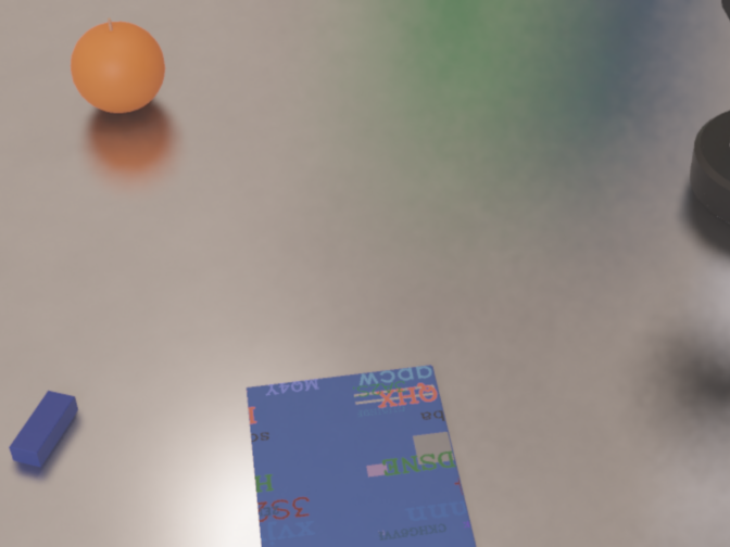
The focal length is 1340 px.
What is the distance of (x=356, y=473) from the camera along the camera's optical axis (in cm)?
79.3

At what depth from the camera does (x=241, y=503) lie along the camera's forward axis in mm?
792

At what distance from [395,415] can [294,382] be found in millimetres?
70

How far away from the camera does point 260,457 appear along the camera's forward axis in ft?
2.642

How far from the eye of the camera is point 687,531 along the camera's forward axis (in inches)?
30.07

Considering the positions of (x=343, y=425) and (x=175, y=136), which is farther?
(x=175, y=136)

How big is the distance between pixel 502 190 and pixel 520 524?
31.4cm

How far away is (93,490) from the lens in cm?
80.3

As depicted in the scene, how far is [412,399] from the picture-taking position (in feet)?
2.743

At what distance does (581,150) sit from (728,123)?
0.369 ft

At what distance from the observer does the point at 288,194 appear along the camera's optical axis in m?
1.012

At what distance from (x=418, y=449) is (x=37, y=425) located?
234 millimetres

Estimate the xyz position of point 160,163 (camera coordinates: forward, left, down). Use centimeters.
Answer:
(104.8, 15.9, -8.6)

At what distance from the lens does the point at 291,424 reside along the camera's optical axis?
0.824m

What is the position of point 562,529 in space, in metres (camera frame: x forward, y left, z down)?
(0.768, -0.113, 0.147)
